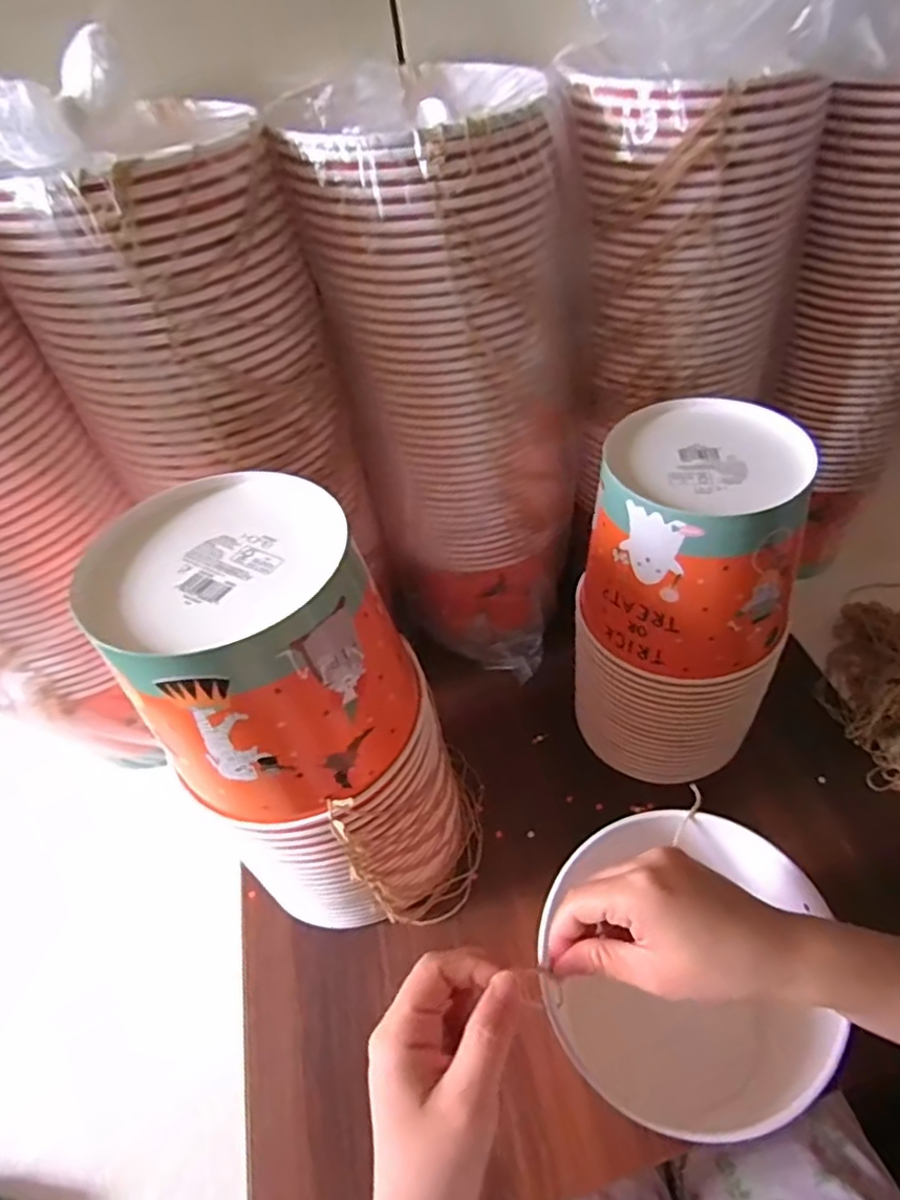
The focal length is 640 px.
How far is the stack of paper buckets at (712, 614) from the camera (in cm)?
50.6
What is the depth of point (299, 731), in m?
0.35
